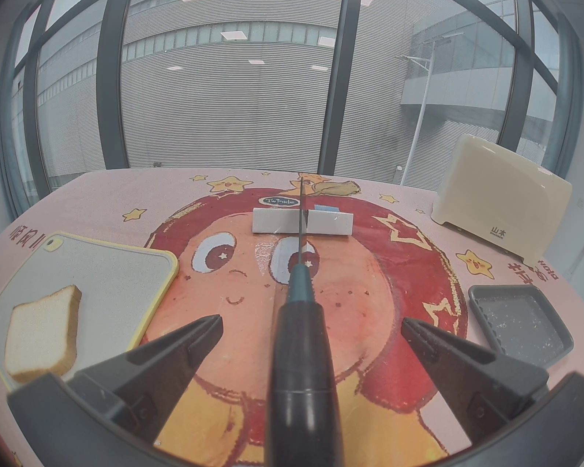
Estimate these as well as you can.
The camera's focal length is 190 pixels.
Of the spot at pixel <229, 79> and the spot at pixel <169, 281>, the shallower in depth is the spot at pixel <169, 281>.
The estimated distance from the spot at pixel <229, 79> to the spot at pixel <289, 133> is 43.0 centimetres.
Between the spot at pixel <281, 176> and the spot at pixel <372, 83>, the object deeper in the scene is the spot at pixel <372, 83>.
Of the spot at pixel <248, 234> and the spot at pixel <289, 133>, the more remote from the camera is the spot at pixel <289, 133>.
